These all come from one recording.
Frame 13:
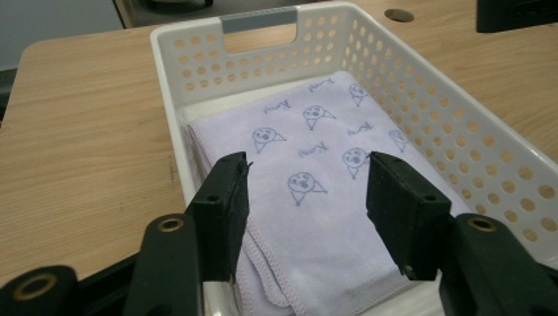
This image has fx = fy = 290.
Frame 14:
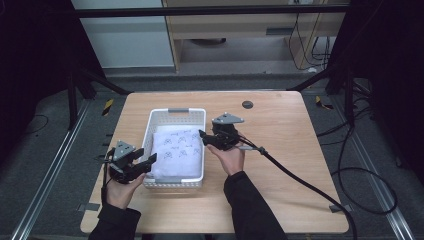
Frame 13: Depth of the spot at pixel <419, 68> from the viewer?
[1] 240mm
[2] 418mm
[1]
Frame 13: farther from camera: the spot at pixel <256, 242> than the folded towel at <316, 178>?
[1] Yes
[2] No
[2]
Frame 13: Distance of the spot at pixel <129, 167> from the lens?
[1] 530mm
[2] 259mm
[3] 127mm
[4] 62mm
[2]
